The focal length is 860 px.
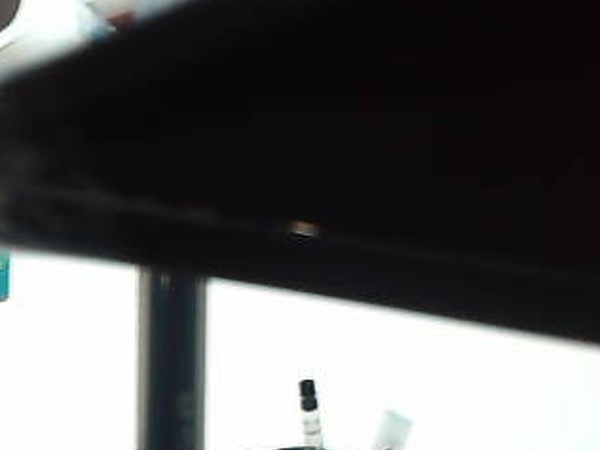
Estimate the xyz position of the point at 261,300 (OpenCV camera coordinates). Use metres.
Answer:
(-0.024, 0.048, 0.538)

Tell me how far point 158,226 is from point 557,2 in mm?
37

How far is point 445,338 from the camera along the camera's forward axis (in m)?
0.51

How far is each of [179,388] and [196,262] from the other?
2.4 cm

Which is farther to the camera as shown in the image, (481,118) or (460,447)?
(460,447)

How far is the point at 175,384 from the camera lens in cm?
9.1

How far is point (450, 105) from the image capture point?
0.232ft

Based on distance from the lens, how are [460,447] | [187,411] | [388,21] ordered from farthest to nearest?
1. [460,447]
2. [187,411]
3. [388,21]

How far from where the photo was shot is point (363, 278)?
70 mm

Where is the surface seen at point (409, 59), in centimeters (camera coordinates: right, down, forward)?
(0.9, -1.3, 7.0)

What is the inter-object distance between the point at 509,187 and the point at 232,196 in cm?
2.3

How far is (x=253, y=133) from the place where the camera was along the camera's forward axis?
7.1cm

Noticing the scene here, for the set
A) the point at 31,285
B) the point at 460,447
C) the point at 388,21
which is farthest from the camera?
the point at 31,285

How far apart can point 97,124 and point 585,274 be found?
0.04 meters

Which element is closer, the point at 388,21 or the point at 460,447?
the point at 388,21

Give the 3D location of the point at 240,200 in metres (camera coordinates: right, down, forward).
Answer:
(-0.005, -0.002, 0.071)

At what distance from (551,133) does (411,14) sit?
1.5 centimetres

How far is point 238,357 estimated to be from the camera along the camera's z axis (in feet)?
1.66

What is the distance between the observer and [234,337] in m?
0.52

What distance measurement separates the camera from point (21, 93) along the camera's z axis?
0.07 m

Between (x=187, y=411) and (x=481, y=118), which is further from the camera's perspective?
(x=187, y=411)

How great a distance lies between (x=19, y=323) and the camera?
0.53 meters
